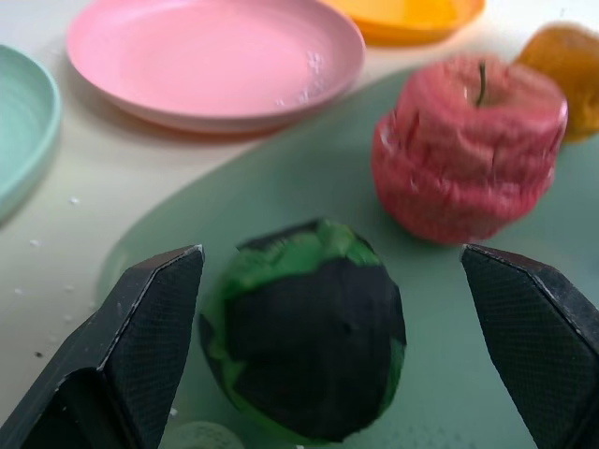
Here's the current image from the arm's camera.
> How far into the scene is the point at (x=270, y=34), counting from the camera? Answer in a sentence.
The distance between the camera and the point at (x=270, y=34) comes out to 11.7 inches.
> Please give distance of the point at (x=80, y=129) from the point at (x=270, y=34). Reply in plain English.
Straight-line distance, the point at (x=80, y=129) to the point at (x=270, y=34): 6.6 inches.
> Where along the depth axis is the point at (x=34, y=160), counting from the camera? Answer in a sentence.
The estimated depth of the point at (x=34, y=160) from the camera is 6.8 inches.
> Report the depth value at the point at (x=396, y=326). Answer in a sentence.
The camera is separated from the point at (x=396, y=326) by 3.9 inches.
